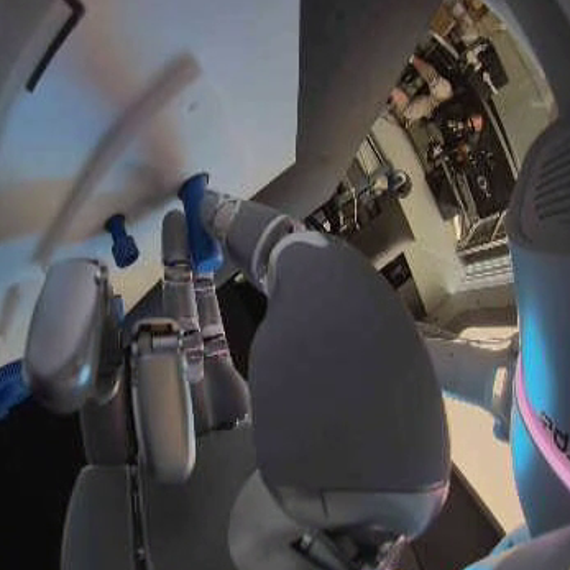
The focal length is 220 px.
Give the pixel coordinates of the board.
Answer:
(109, 36)

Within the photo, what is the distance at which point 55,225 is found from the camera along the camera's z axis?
2.43 inches

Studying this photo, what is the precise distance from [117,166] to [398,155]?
3.020m

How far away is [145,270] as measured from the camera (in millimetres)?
173

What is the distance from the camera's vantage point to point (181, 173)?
0.348ft

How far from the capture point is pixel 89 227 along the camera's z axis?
0.078m

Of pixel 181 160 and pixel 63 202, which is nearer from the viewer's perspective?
pixel 63 202

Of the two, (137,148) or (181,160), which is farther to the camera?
(181,160)

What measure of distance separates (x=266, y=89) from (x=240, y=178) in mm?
73

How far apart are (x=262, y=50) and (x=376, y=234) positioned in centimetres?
151.4

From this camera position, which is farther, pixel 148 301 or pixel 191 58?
pixel 148 301

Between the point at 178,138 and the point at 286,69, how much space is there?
65mm

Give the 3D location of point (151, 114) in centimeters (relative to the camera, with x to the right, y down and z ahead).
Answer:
(-4.9, -5.4, 6.5)

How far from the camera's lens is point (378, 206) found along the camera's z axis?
1.422m

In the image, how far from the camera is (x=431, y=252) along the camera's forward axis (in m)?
2.505

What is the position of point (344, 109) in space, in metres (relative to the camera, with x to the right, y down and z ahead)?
(0.062, -0.137, 0.191)

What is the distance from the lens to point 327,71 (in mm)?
126

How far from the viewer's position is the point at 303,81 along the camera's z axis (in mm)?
121
